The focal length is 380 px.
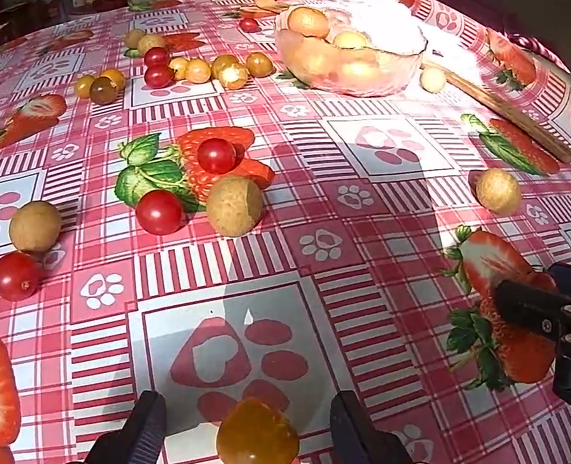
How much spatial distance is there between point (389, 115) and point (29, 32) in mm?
3684

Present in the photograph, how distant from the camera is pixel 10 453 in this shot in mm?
93

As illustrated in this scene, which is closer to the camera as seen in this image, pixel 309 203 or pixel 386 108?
pixel 309 203

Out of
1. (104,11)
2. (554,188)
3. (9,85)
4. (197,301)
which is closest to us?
(197,301)

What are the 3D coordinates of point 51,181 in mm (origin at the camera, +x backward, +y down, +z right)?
(-198, -36, -138)

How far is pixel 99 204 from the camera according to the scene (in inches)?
7.24

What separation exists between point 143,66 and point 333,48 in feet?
0.613

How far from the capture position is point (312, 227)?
0.179m

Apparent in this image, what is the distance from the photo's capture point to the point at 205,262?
0.527 feet

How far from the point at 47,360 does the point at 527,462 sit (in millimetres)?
195

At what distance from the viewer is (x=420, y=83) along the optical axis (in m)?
0.315

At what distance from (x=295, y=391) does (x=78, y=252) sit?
0.118 m

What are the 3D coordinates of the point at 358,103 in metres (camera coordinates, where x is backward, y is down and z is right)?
(-0.279, -0.101, 0.057)

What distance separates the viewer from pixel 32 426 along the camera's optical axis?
102mm

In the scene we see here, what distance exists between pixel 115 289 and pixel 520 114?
1.199ft

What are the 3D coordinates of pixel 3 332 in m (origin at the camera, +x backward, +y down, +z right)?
(-0.127, 0.039, -0.122)

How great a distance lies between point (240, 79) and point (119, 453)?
0.858 feet

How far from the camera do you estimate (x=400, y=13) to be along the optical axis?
36.0 cm

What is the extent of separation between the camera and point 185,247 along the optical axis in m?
0.166

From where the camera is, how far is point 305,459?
10.7 cm

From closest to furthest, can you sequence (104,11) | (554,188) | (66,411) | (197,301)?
(66,411)
(197,301)
(554,188)
(104,11)

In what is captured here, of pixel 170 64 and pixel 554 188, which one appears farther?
pixel 170 64

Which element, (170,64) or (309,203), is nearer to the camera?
(309,203)
